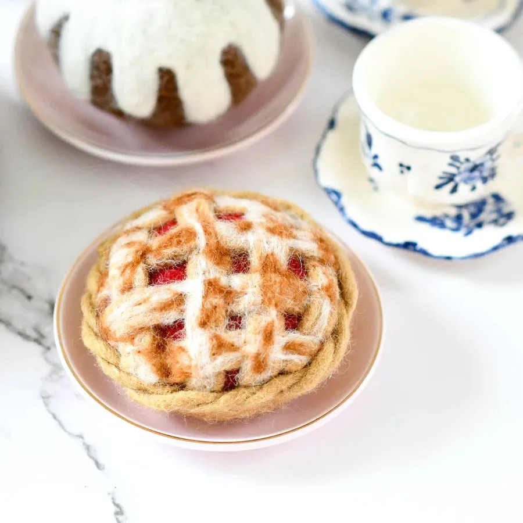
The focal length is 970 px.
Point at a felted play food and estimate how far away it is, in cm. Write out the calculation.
Location: (219, 305)
Edge pixels: (84, 312), (356, 296)
Size in pixels = sqrt((356 - 84)**2 + (312 - 296)**2) = 272 px
Physical size ~ 11.2 cm
Distance from the camera = focal length * physical size / size in pixels = 970 * 11.2 / 272 = 39.9 cm
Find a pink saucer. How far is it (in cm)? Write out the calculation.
Location: (221, 432)
Edge pixels: (63, 364), (365, 383)
Size in pixels = sqrt((365 - 63)**2 + (383 - 364)**2) = 303 px
Physical size ~ 13.1 cm
Distance from the camera = focal length * physical size / size in pixels = 970 * 13.1 / 303 = 41.9 cm
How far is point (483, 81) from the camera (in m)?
0.489
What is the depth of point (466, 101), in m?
0.503
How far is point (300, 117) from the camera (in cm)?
54.6
